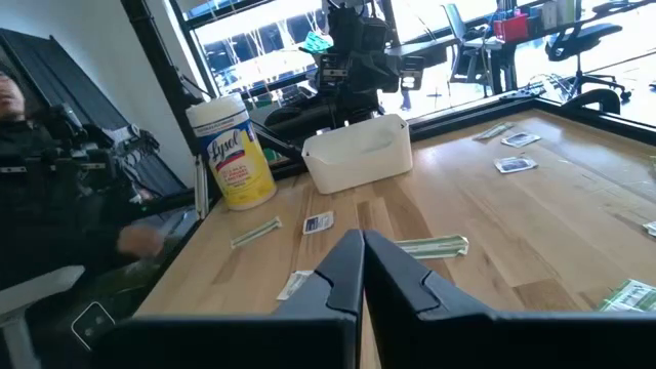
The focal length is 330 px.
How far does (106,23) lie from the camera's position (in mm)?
2673

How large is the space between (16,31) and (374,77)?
2.919 m

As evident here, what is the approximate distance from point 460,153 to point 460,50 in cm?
188.0

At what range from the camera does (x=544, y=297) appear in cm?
28.4

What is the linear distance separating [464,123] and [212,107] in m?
0.516

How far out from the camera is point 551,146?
526 millimetres

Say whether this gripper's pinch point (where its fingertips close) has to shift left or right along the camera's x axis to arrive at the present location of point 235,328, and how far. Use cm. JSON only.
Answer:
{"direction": "left", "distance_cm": 2.1}

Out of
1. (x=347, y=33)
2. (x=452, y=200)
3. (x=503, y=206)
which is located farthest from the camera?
(x=347, y=33)

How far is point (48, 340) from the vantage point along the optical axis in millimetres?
361

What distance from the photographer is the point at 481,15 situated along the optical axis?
2.449 metres

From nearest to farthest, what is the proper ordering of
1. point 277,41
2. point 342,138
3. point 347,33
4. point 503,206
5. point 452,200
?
point 503,206 → point 452,200 → point 347,33 → point 342,138 → point 277,41

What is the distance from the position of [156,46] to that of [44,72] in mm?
2286

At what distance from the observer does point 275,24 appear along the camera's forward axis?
9.023 feet

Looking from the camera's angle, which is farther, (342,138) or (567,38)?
(567,38)

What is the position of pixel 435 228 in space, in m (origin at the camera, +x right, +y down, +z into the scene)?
(0.129, 0.055, 0.422)

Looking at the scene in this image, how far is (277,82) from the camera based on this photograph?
2905mm

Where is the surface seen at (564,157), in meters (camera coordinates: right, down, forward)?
(0.339, -0.040, 0.485)

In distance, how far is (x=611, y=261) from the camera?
0.969 feet

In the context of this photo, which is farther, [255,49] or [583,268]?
[255,49]

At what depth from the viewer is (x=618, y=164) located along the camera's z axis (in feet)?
1.398

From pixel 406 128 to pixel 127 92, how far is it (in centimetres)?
304.8

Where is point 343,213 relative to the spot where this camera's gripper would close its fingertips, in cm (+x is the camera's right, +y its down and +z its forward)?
(0.6, 2.8, 41.9)

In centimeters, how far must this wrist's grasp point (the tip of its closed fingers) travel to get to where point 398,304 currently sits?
4.3

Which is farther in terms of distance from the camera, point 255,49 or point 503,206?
point 255,49

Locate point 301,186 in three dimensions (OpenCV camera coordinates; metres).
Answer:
(-0.065, 0.003, 0.689)

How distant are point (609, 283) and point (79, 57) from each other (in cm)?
349.3

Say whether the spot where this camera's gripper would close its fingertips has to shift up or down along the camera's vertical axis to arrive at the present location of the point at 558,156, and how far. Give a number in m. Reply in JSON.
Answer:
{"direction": "up", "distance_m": 0.060}
